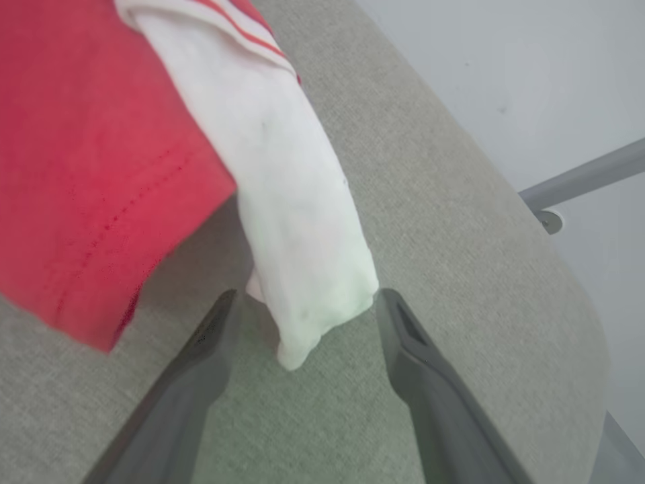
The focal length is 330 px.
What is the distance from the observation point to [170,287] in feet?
0.432

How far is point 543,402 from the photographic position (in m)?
0.218

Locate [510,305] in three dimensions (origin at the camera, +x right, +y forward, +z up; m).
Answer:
(0.120, 0.217, -0.040)

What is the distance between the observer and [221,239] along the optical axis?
145 millimetres

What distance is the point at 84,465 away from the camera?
0.108 metres

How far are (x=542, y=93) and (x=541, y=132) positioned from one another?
4.9cm

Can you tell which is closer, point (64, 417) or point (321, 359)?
point (64, 417)

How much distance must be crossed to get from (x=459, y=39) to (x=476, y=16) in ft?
0.088

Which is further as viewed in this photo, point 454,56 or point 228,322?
point 454,56

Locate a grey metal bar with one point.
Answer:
(624,160)

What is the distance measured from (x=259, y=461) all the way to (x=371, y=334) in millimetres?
77

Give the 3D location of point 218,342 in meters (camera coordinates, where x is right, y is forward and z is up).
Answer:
(-0.026, 0.083, -0.026)

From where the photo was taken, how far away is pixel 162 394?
2.63 inches

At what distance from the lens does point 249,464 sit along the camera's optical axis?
0.434 ft

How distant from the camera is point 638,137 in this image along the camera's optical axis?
36.0 centimetres

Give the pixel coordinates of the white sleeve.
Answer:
(288, 201)

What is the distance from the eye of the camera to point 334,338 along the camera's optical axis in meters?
0.162

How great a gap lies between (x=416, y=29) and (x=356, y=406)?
1.311 ft

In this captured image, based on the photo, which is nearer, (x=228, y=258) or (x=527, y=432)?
(x=228, y=258)
